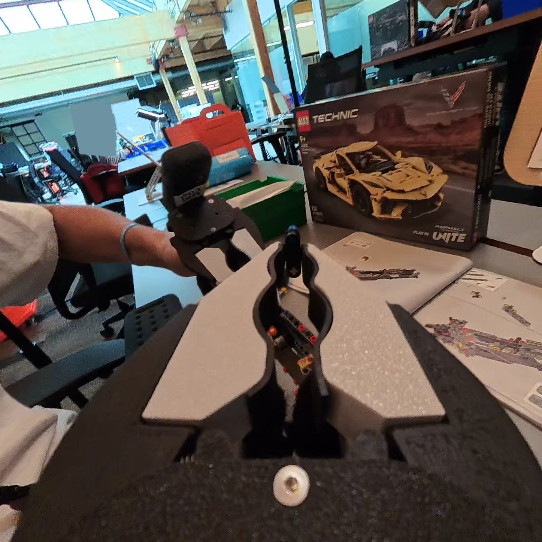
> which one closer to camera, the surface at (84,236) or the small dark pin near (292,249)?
The small dark pin near (292,249) is in front.
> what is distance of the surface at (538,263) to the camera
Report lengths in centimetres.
It's about 41.2 centimetres away.
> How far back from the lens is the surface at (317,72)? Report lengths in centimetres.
That's 171.0 centimetres.
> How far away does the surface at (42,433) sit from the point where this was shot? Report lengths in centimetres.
Somewhere near 34.8 centimetres.
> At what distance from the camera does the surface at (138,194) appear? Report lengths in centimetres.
I'd estimate 177.3 centimetres.
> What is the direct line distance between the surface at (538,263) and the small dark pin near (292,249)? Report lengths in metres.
Close to 0.473 metres.
